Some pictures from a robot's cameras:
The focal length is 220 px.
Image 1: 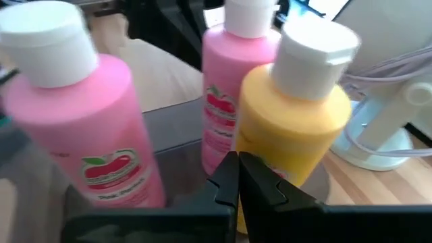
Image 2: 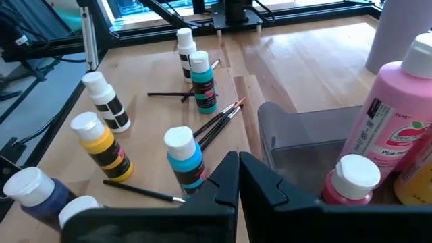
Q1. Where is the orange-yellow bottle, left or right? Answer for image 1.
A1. right

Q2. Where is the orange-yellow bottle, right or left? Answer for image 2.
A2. left

